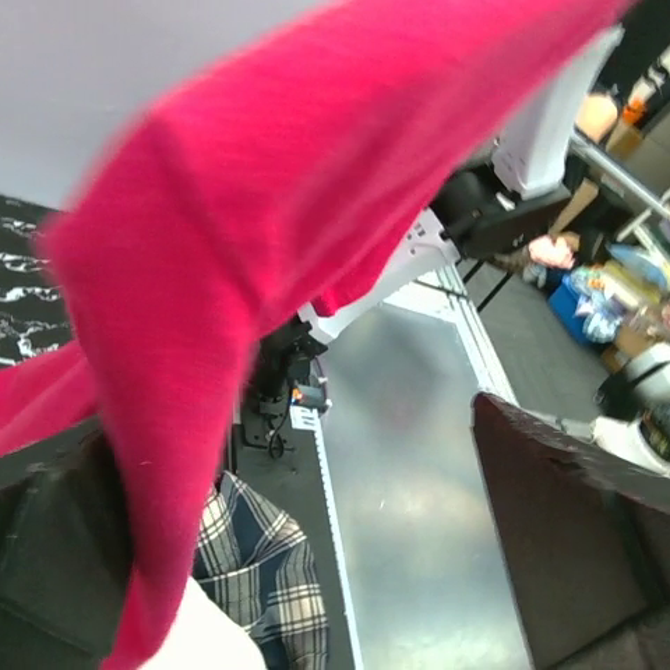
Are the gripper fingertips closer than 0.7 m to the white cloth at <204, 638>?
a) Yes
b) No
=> a) Yes
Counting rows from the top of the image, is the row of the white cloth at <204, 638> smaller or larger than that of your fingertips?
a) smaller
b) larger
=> b) larger
